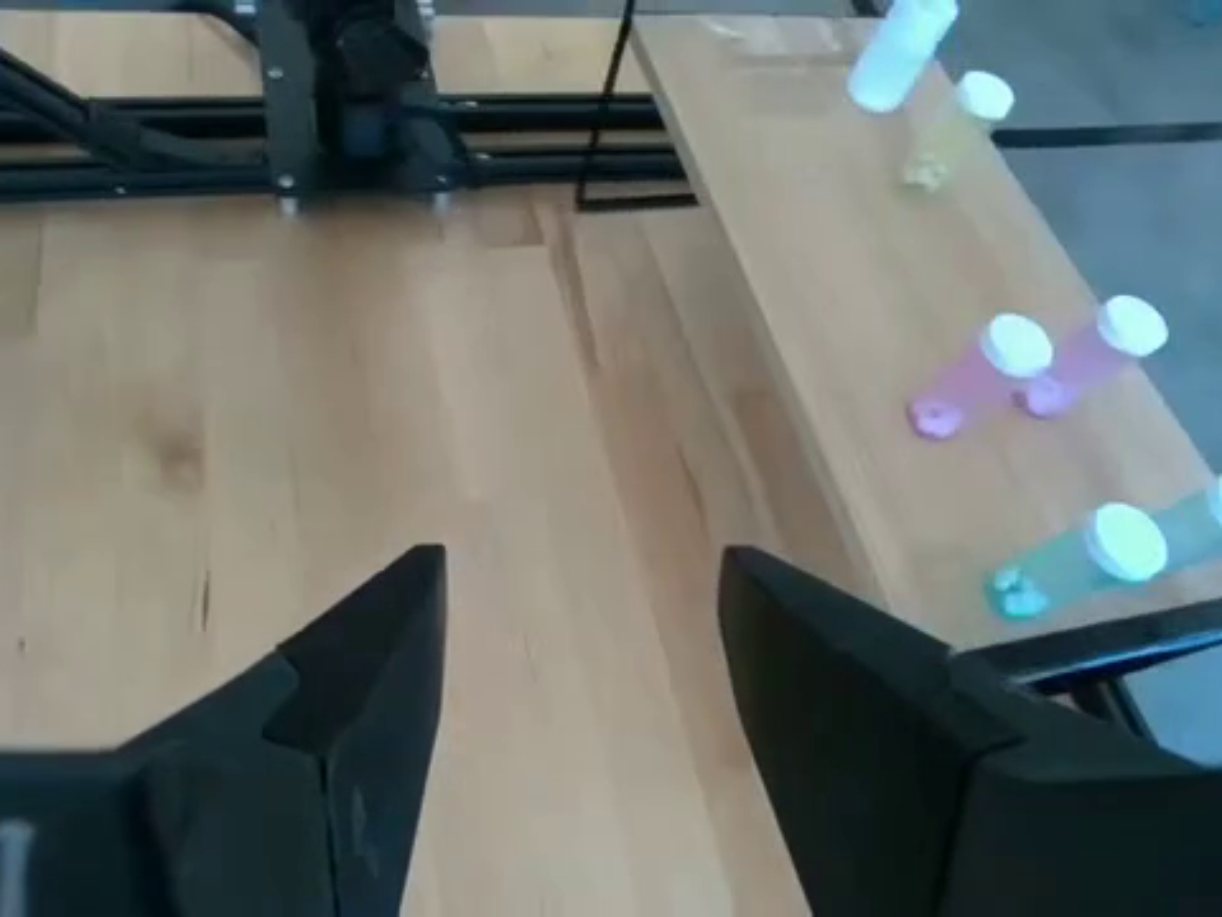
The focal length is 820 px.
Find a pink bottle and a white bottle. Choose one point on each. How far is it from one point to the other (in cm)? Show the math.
Pink bottle: pixel (1006, 357), depth ≈ 32.2 cm
White bottle: pixel (899, 52), depth ≈ 45.0 cm
Gap across the image ≈ 18.4 cm
Depth gap = 45.0 − 32.2 = 12.8 cm
Distance = √(gap across the image² + depth gap²) = √(18.4² + 12.8²) = 22.4 cm
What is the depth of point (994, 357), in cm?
32.4
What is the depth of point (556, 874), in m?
0.396
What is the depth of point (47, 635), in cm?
41.2
